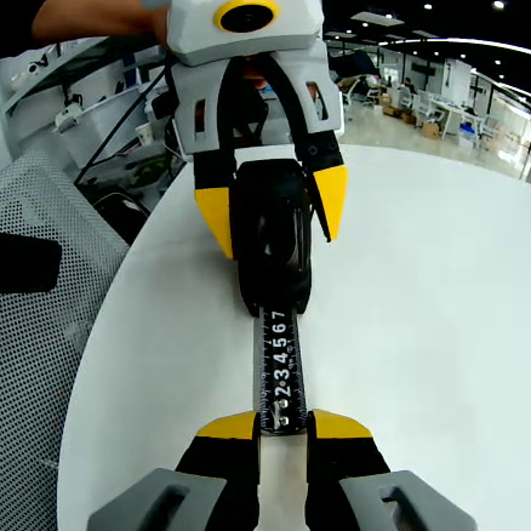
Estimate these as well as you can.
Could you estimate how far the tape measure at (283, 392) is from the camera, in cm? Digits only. 12.4
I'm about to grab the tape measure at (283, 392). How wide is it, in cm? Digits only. 2.2
